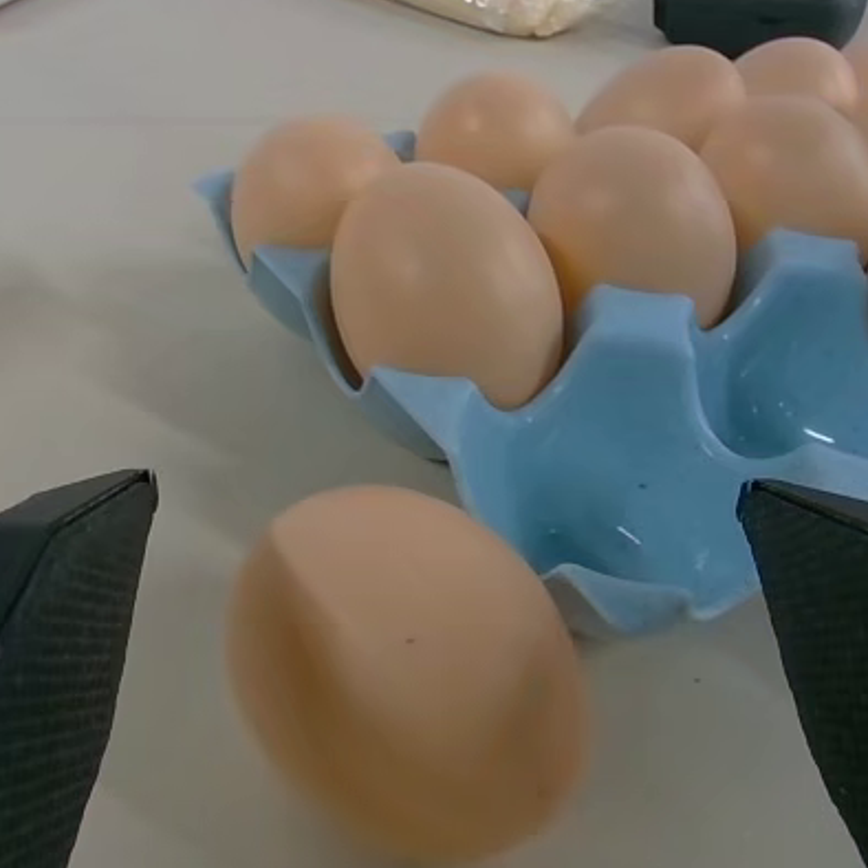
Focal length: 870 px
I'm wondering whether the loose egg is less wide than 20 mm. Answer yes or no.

no

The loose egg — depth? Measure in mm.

That's 96 mm.

